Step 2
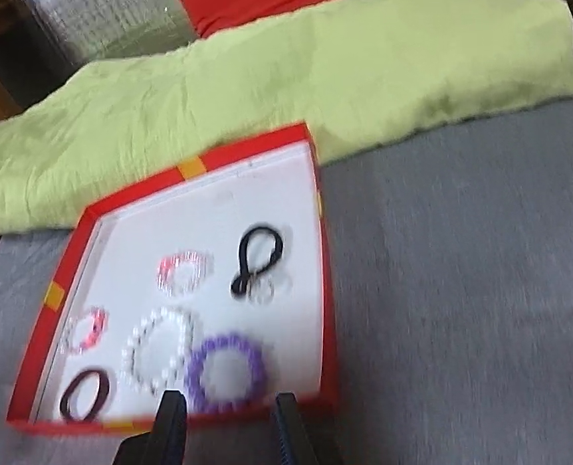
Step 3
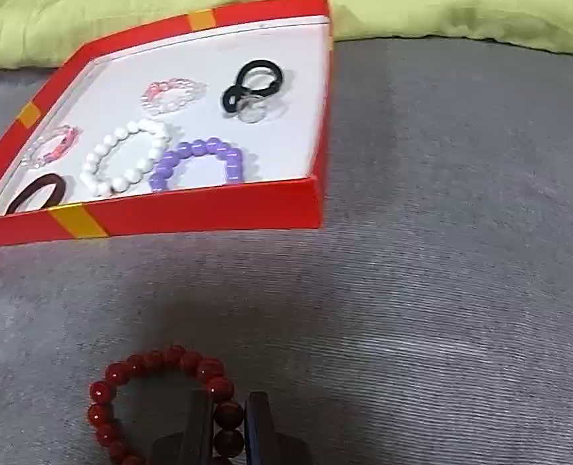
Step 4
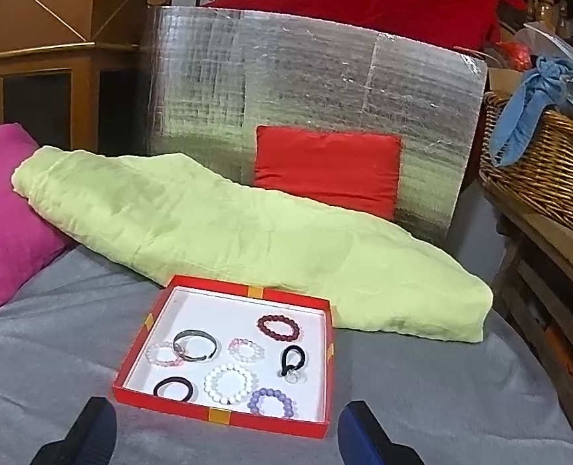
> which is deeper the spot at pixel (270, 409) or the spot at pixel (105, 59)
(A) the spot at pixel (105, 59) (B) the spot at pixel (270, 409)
A
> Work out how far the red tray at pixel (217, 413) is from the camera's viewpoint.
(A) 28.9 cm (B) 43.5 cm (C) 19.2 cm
B
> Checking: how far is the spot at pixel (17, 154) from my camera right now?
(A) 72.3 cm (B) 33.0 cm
A
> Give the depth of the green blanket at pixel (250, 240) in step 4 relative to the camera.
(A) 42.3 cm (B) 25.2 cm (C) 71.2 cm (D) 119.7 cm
C
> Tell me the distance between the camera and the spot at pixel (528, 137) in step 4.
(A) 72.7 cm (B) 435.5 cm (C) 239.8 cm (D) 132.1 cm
A
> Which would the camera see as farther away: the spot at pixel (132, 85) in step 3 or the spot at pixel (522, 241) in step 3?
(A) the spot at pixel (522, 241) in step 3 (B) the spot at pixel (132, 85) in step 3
B
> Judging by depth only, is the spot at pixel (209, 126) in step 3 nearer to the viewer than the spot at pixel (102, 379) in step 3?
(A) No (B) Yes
A
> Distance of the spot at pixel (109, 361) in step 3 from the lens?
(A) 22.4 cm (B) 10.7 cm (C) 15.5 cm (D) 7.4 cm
C
